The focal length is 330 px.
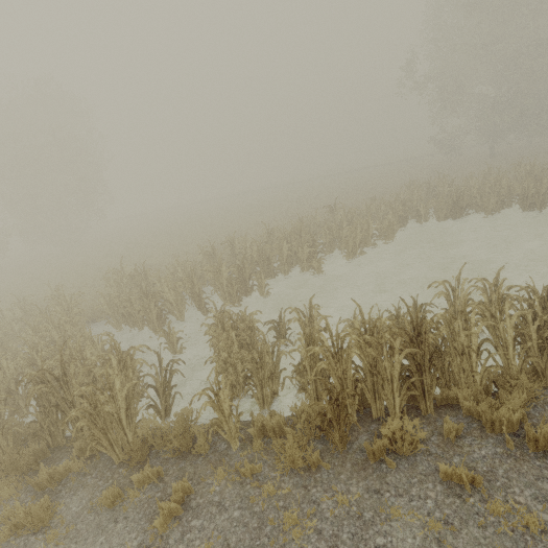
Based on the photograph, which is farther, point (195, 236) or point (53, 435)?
point (195, 236)

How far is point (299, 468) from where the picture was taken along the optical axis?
4.92 m

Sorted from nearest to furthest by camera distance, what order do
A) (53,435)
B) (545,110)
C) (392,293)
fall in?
(53,435) → (392,293) → (545,110)

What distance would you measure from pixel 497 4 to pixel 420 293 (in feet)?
79.4

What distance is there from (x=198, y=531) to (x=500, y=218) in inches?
727

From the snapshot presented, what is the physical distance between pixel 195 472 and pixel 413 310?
6.00 m

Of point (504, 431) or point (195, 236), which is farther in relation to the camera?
point (195, 236)

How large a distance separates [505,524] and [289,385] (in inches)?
198

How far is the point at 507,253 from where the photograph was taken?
12.8 meters

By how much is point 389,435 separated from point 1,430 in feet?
23.0

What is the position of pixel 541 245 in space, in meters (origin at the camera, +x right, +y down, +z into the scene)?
(10.40, -1.06, 12.78)

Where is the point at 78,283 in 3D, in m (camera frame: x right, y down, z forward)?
(-11.24, 0.61, 19.62)

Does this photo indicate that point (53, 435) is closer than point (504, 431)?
No

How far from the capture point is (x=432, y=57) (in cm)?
2926

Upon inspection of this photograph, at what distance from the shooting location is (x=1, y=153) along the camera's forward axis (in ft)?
104

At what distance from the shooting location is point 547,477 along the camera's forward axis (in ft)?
13.1

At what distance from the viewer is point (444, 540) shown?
3523 mm

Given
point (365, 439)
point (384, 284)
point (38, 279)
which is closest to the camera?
point (365, 439)

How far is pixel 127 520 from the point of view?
474cm

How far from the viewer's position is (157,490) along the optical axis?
16.8 ft

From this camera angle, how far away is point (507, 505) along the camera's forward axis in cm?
366
